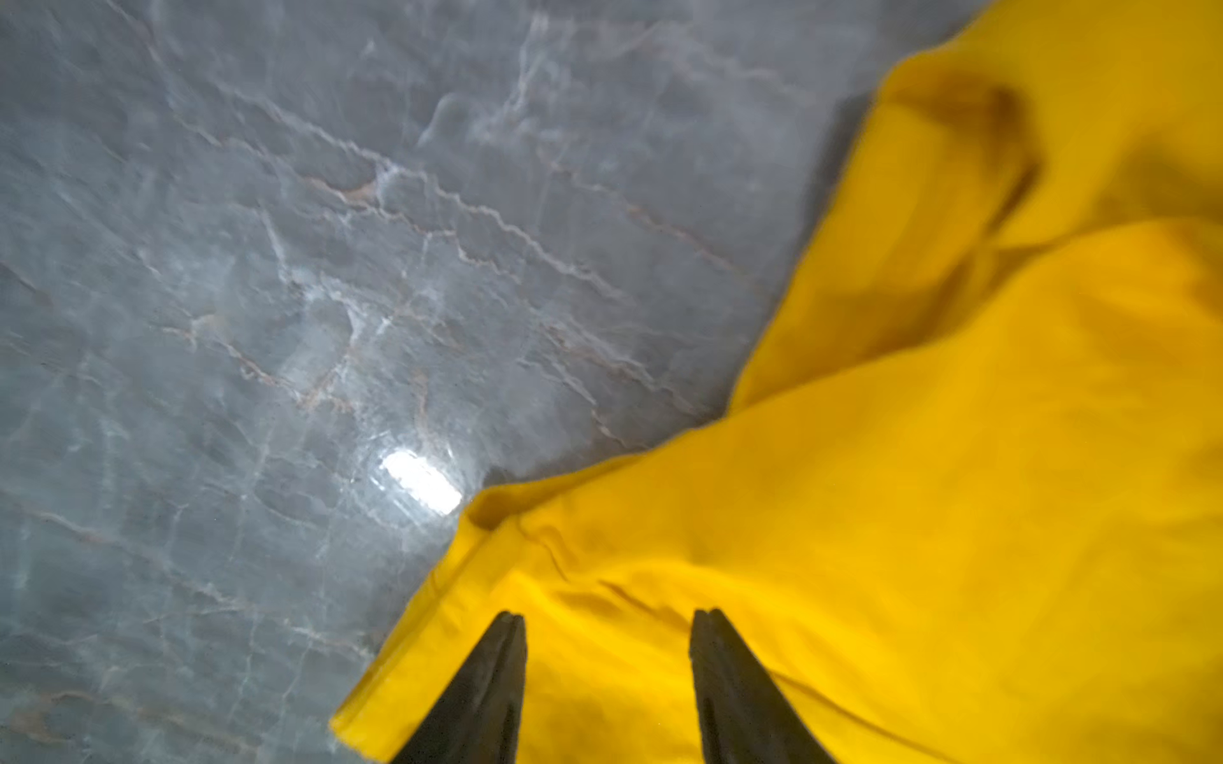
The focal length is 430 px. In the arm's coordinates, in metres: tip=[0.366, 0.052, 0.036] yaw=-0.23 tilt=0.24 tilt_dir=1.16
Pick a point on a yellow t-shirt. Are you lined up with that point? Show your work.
Yellow t-shirt: at (940, 513)
Going straight down, the gripper lands at: (605, 567)
Offset right in the image ≈ 0.092 m
Offset up in the image ≈ 0.012 m
Image right, in the arm's axes = (cos(yaw), sin(yaw)) = (cos(-0.23), sin(-0.23)) = (0.974, -0.228)
Image up, in the arm's axes = (-sin(yaw), cos(yaw)) = (0.228, 0.974)
Move = offset right * image right + offset up * image up = 0.092 * (0.974, -0.228) + 0.012 * (0.228, 0.974) = (0.092, -0.009) m
New position = tip + move = (0.366, 0.052) + (0.092, -0.009) = (0.458, 0.043) m
Length of the move = sqrt(0.092^2 + (-0.009)^2) = 0.092 m
Lined up (within 0.02 m)? 0.092 >= 0.02, so no
